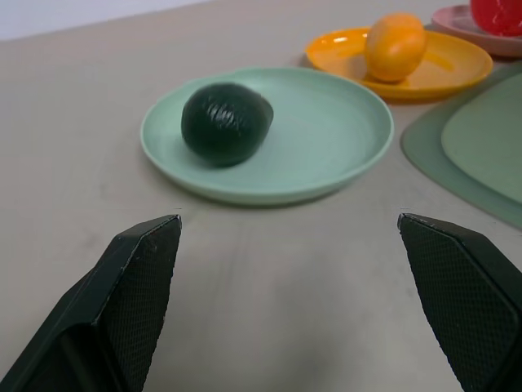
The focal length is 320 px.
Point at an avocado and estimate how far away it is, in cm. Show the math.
Location: (227, 118)
Endpoints: (185, 104), (262, 142)
Size in the image = √((262 - 185)² + (142 - 104)²) = 86 px
Actual size ≈ 5.8 cm
Depth = focal length · actual size / size in the image = 320 · 5.8 / 86 = 21.6 cm
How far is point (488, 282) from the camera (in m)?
0.06
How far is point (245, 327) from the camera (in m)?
0.14
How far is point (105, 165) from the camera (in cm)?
24.1
